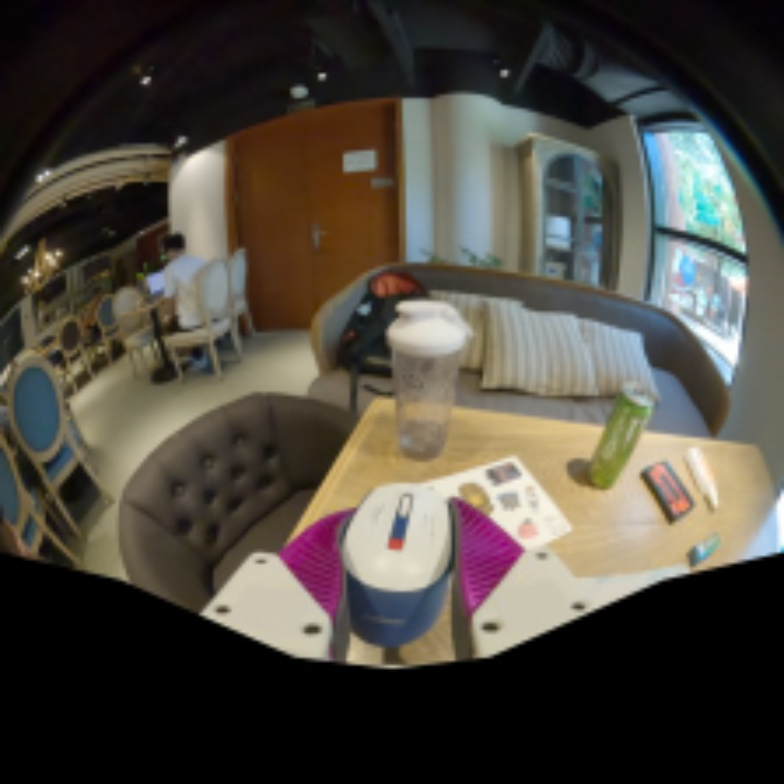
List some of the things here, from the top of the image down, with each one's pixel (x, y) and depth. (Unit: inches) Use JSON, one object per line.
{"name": "blue upholstered chair", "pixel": [239, 264], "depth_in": 101.0}
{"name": "blue upholstered chair", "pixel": [211, 288], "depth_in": 82.5}
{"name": "striped pillow", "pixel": [470, 306], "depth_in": 51.2}
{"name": "clear plastic shaker bottle", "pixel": [428, 341], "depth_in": 13.5}
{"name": "black backpack", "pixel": [362, 348], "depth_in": 45.0}
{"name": "striped pillow", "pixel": [530, 351], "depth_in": 41.9}
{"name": "striped pillow", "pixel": [617, 355], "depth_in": 39.7}
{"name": "green beverage can", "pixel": [631, 411], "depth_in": 11.6}
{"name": "brown leather armchair", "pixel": [236, 481], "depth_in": 24.6}
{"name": "white sticker sheet", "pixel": [505, 491], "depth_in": 15.0}

